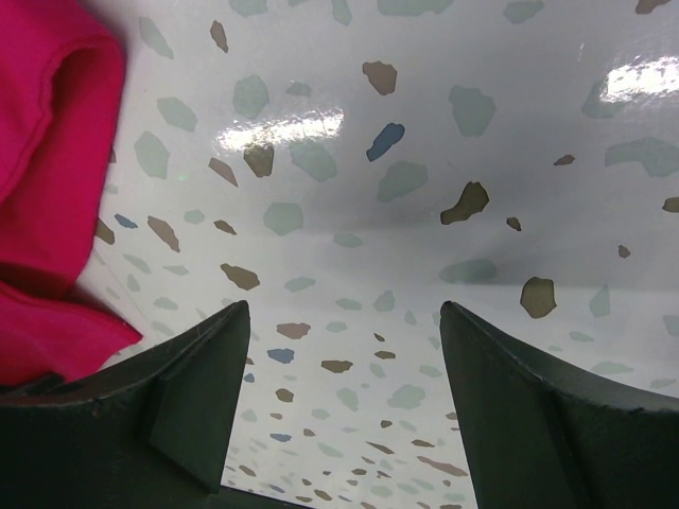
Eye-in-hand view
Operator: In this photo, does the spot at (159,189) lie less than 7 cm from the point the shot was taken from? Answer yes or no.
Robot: no
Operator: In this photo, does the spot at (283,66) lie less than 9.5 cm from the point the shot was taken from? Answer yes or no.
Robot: no
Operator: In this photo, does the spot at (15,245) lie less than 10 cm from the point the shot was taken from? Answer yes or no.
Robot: no
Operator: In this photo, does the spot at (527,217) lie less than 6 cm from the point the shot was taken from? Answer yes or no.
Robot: no
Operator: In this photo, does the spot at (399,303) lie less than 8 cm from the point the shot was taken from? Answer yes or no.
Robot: no
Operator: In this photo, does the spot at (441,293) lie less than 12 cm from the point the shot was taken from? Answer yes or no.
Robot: no
